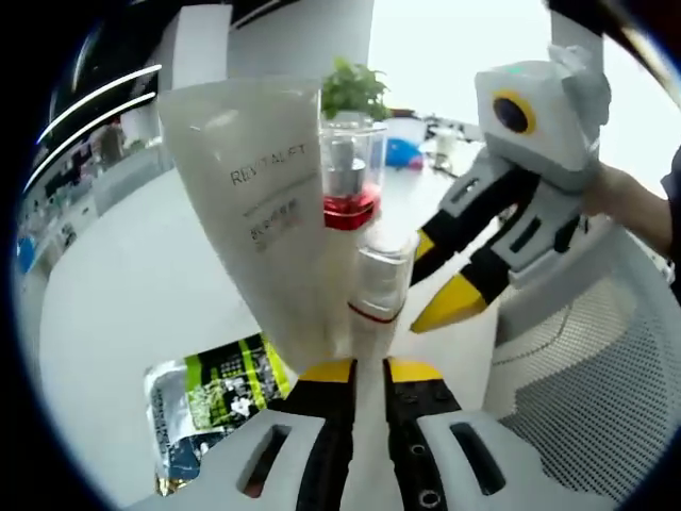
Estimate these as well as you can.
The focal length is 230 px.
The extra depth of pixel <462, 158> over pixel <317, 197> is 63.4 cm.
Depth-wise, of pixel <463, 401> and pixel <196, 218>, the nearer is pixel <463, 401>.
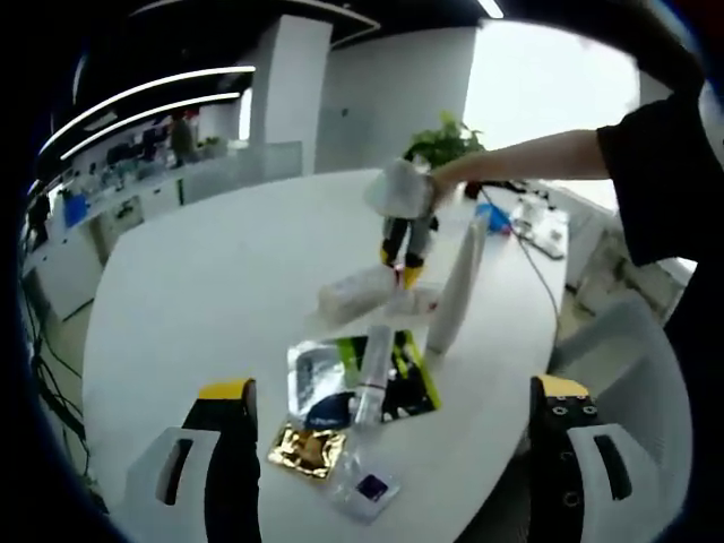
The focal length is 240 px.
The extra depth of pixel <236, 129> over pixel <387, 153> is 58.5 cm.
Depth-wise, of pixel <213, 412> and pixel <233, 147>, the nearer is pixel <213, 412>.
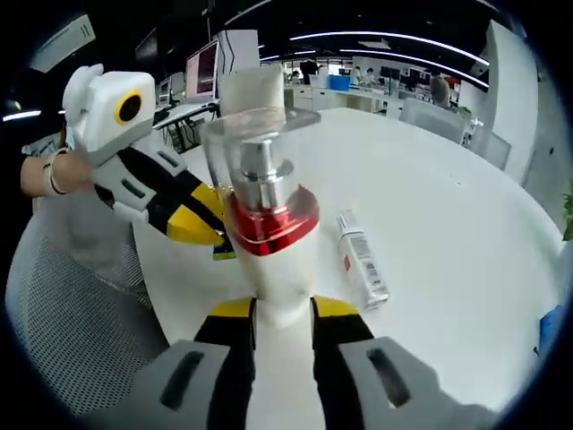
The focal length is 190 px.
The extra depth of pixel <289, 52> over pixel <169, 113> is 364.1 cm.
Depth-wise, of pixel <363, 167> and pixel <309, 348>, the nearer is pixel <309, 348>.
